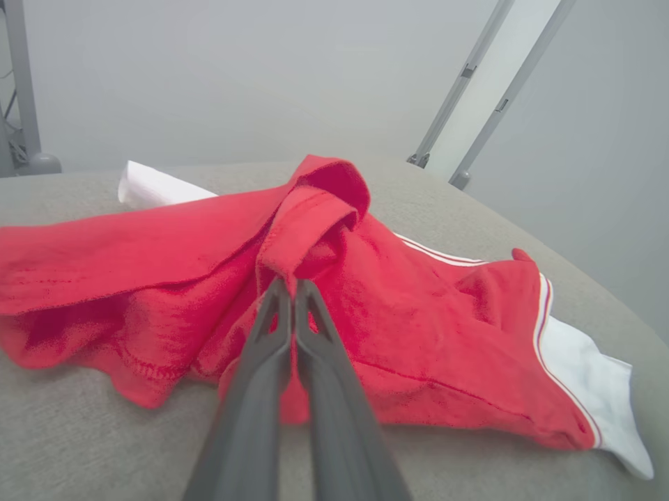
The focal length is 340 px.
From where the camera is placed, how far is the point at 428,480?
17.7 centimetres

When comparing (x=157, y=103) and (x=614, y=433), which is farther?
(x=157, y=103)

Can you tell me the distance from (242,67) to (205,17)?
0.10 metres

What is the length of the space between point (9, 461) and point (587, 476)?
0.31 m

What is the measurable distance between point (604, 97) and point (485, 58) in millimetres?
298

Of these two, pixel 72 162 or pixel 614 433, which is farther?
pixel 72 162

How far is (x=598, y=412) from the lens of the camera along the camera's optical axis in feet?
0.86

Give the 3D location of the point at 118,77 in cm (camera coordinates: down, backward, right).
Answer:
(-25.1, -45.5, -31.1)

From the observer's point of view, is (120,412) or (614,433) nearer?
(120,412)

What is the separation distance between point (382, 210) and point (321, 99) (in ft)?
1.50

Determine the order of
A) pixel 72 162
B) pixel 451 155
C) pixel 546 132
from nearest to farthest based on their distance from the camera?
1. pixel 72 162
2. pixel 546 132
3. pixel 451 155

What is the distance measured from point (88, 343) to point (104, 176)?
0.18m

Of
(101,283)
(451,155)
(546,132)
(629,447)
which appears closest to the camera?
(101,283)

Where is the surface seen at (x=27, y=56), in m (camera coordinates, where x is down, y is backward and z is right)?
(-0.242, -0.369, -0.380)

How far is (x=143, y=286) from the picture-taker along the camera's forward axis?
0.13m

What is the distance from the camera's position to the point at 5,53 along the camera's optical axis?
1.153 feet

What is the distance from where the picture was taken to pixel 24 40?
35.6 cm

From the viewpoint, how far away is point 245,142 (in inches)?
26.96

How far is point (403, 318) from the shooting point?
0.14 metres

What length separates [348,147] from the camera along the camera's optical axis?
35.56 inches

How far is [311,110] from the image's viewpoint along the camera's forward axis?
73.9 centimetres

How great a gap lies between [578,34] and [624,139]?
0.808 ft

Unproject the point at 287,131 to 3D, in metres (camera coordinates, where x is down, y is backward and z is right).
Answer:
(-0.259, -0.736, -0.103)
